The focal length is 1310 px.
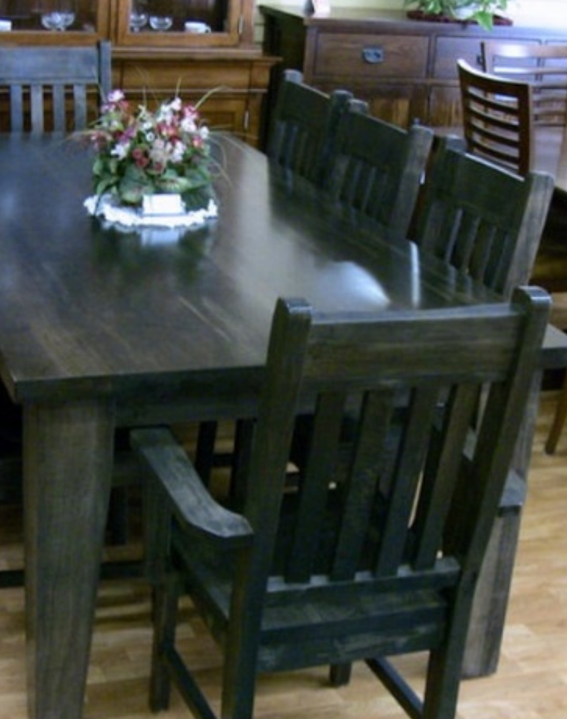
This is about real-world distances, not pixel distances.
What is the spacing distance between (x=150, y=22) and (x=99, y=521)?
9.65 ft

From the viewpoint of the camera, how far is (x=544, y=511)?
131 inches

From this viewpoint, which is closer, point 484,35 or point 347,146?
point 347,146

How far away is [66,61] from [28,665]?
2.18 m

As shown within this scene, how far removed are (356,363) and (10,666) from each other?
1165 millimetres

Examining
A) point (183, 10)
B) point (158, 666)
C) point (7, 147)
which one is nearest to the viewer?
point (158, 666)

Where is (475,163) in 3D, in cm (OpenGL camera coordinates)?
(39, 40, -267)

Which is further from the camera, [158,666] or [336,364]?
[158,666]

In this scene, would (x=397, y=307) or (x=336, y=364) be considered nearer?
(x=336, y=364)

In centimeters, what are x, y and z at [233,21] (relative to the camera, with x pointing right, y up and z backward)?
(-18, 123, -473)

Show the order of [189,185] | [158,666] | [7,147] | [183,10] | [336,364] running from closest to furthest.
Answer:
[336,364] < [158,666] < [189,185] < [7,147] < [183,10]

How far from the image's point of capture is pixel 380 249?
2.80 metres

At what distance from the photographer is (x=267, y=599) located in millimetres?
1923

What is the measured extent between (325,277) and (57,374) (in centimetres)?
73

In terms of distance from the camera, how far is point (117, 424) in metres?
2.15

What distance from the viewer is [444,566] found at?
2.03 m

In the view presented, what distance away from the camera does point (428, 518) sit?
1962 millimetres

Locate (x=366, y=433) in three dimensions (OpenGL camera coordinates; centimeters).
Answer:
(12, -10, -184)

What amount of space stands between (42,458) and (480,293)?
92 cm

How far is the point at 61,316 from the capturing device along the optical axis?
2.29m

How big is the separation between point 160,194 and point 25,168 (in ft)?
1.98

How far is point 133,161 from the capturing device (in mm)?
2848

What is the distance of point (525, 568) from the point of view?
3.04 m
